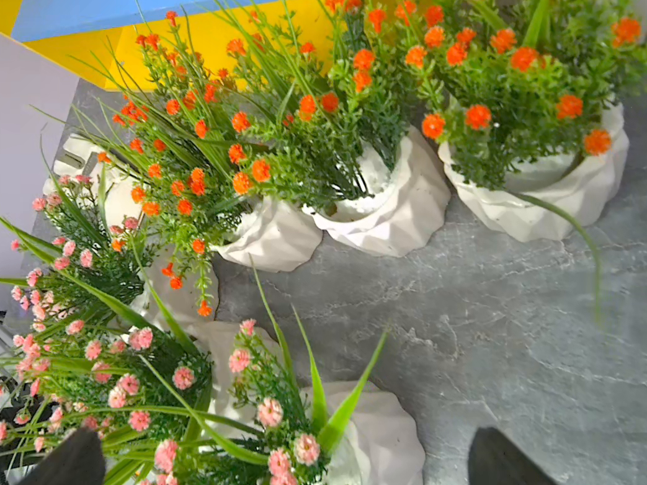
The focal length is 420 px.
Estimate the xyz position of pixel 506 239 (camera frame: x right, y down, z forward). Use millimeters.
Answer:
(120, -3, 293)

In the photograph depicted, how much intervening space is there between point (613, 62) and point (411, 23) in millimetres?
73

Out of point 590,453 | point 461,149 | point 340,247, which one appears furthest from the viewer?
point 340,247

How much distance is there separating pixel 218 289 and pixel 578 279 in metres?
0.295

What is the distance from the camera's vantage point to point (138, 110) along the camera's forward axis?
0.257m

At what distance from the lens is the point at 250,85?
0.712 feet

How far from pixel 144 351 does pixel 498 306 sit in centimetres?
22.4

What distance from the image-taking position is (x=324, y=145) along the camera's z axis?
0.212 meters

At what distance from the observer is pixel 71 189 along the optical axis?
32.9cm

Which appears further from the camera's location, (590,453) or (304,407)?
(590,453)

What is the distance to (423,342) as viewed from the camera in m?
0.308

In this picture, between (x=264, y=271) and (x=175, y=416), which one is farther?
(x=264, y=271)

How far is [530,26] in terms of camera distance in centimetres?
15.6

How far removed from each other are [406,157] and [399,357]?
0.140 metres

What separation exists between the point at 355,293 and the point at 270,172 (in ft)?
0.600

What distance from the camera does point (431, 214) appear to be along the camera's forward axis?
0.953ft

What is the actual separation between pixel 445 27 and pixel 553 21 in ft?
0.142

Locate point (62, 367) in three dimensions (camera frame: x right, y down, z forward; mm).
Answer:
(-150, 67, 228)

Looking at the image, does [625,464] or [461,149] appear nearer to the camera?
[461,149]

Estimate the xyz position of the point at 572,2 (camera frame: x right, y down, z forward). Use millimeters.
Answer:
(83, -75, 146)

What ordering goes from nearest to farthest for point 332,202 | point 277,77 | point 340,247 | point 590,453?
point 277,77 → point 332,202 → point 590,453 → point 340,247

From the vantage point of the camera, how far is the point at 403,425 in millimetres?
283

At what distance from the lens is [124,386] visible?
216mm
